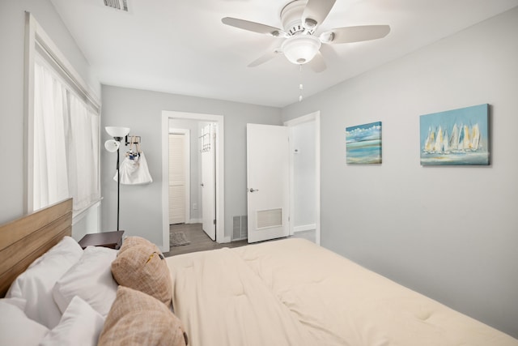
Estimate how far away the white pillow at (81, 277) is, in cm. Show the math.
Edges: (103, 247), (103, 316)
Real size ≈ 31.5 cm
Size in the image = 316 − 247 = 69 px
Focal length ≈ 230 px
Distance = focal length × real size ÷ size in the image = 230 × 31.5 ÷ 69 = 105.0 cm
